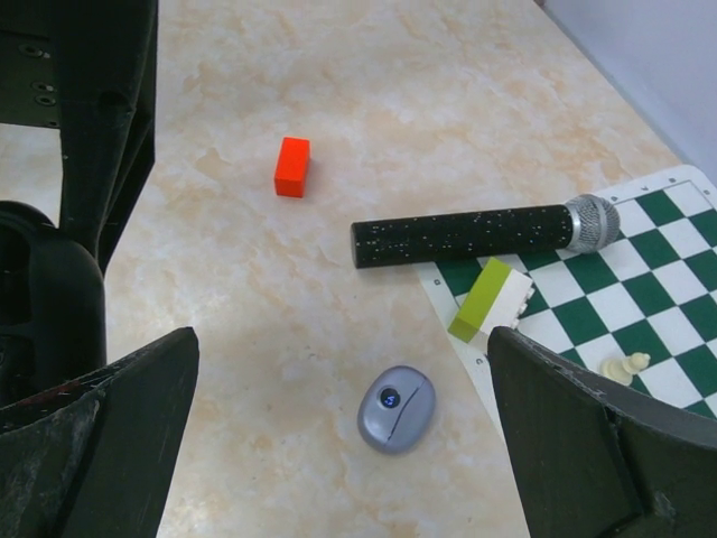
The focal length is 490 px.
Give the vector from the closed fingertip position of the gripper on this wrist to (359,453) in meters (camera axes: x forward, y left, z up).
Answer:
(0.196, -0.005, -0.110)

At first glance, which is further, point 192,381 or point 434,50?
point 434,50

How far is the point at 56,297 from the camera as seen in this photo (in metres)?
0.12

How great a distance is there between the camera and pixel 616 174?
49.5 cm

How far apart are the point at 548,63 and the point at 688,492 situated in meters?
0.61

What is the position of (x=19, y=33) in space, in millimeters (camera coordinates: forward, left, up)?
(126, 89, 62)

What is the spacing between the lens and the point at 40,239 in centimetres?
12.0

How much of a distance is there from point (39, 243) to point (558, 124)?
0.52m

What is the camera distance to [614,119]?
0.53 metres

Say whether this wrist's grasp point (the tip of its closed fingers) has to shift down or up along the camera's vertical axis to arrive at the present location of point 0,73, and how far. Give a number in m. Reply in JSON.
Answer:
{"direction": "up", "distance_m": 0.078}

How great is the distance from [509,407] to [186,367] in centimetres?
8.9

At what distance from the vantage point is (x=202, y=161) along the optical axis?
0.46m

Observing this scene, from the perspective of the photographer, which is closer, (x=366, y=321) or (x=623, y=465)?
(x=623, y=465)

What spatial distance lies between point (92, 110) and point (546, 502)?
0.468ft

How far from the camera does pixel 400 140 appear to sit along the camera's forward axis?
0.49 meters

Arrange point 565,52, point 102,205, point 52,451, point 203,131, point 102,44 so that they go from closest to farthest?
point 52,451, point 102,44, point 102,205, point 203,131, point 565,52

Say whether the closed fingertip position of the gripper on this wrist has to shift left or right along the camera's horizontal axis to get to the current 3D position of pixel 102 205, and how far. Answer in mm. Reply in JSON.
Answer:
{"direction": "left", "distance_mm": 67}

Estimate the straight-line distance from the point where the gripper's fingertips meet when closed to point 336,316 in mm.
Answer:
246

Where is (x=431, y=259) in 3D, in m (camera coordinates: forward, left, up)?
(0.404, -0.061, 0.008)

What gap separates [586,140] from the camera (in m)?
0.52

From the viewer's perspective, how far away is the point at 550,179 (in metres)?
0.48

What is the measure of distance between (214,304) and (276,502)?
15.7 cm

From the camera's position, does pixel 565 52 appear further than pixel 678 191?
Yes

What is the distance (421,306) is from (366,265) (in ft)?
0.19

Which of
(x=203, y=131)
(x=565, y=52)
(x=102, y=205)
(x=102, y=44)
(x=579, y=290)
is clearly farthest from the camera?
(x=565, y=52)

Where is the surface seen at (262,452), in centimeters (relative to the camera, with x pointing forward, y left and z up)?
(34.0, 6.8, -12.9)

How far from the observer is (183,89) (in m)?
0.50
